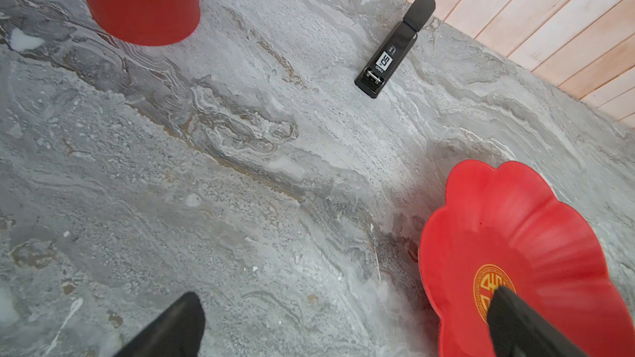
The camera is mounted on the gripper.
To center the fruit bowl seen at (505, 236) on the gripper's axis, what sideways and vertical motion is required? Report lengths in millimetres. right 189, then down 160
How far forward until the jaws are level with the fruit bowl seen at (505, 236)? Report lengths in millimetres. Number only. 192
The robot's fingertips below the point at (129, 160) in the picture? yes
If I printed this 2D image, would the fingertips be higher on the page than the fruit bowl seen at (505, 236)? no
